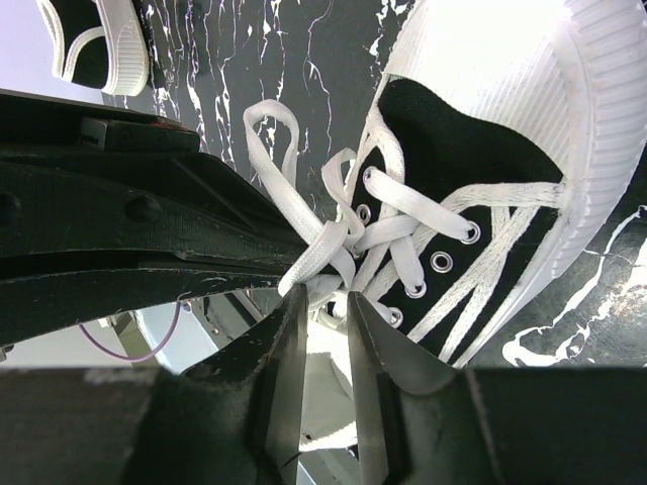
<question>Which way to the shoe at pixel (99, 47) from the tool tip, left or right? Return JSON.</question>
<answer>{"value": "left"}</answer>
<question>What distance separates the shoe at pixel (99, 47) from the camera, in cm? Return JSON.</question>
<answer>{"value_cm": 39}</answer>
